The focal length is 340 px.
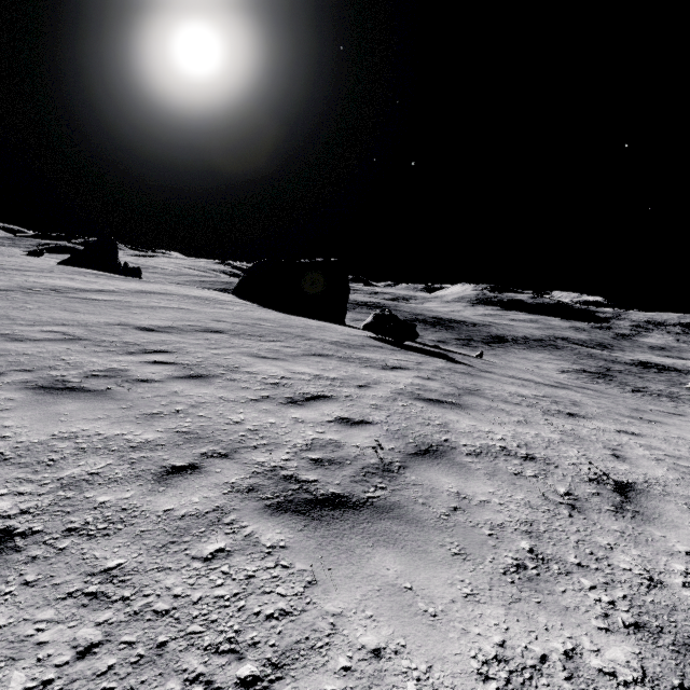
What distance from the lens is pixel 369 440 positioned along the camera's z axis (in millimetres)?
4320

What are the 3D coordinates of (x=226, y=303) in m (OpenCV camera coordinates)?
(-7.97, -2.80, 23.30)

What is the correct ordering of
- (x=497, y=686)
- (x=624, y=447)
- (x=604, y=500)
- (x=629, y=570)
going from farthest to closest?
(x=624, y=447) > (x=604, y=500) > (x=629, y=570) > (x=497, y=686)

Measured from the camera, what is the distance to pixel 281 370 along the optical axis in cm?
725

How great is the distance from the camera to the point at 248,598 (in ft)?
6.49

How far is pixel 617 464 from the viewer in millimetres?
4684

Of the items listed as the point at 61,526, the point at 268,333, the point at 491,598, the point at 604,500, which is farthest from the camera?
the point at 268,333

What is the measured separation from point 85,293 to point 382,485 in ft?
67.1

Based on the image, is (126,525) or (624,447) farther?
(624,447)

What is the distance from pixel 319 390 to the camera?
609cm

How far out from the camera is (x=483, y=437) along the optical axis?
194 inches

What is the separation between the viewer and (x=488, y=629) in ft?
6.50

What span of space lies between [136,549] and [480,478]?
3.21 metres

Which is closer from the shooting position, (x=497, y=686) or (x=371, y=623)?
(x=497, y=686)

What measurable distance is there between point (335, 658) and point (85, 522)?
6.31ft

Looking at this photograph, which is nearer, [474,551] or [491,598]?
[491,598]

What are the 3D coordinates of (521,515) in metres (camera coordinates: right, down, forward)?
(1.62, 1.57, 3.17)

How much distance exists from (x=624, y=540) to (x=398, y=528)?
204 centimetres

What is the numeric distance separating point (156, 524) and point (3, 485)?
133 centimetres

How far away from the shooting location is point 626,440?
20.1 ft

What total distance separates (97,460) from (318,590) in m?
2.39

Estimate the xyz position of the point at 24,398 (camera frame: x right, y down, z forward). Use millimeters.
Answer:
(-3973, 661, 4273)

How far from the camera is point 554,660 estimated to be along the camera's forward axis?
184cm
